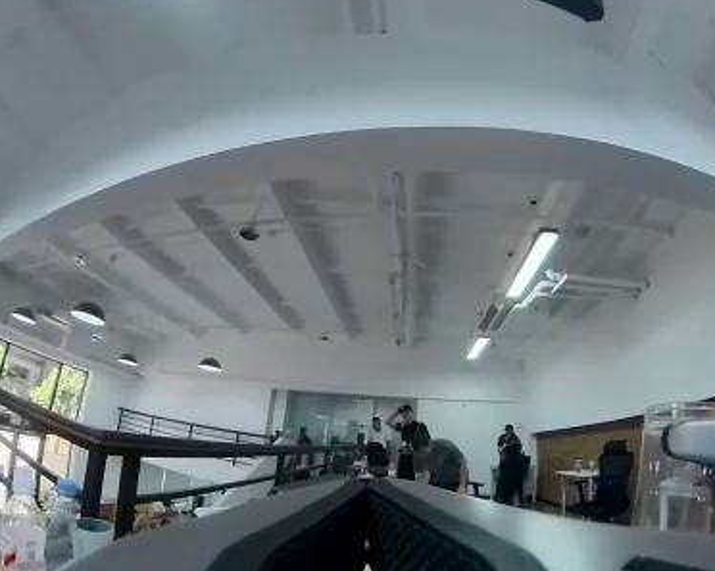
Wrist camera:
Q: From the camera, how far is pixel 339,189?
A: 10.3 ft.
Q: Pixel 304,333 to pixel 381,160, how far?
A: 19.4 ft.
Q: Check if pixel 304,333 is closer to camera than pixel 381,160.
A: No.
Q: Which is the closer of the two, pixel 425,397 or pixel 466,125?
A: Pixel 466,125.
